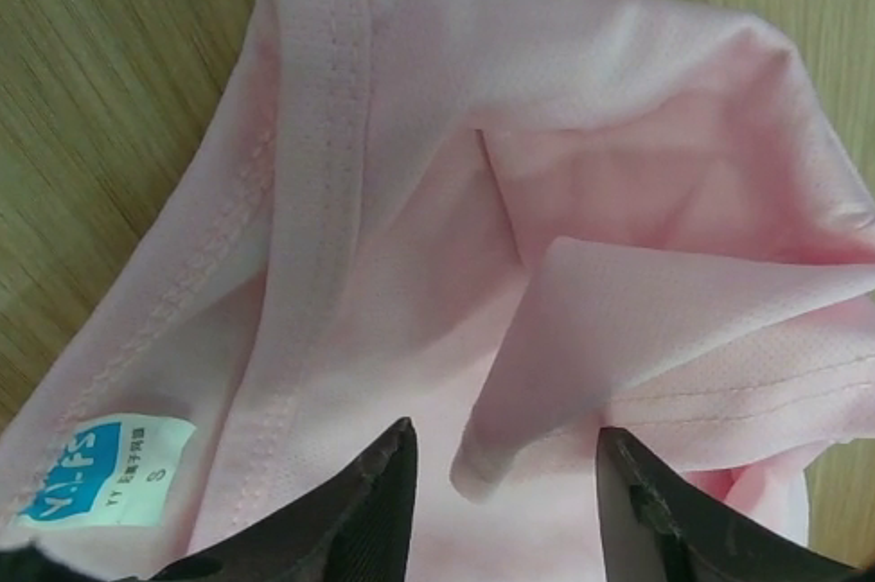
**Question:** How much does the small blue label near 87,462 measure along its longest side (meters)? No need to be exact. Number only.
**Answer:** 0.02

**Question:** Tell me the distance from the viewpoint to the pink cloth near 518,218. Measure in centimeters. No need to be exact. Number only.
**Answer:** 17

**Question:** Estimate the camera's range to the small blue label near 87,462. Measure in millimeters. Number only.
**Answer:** 128

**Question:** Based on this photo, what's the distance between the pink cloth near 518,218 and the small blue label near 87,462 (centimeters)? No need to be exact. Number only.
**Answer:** 10

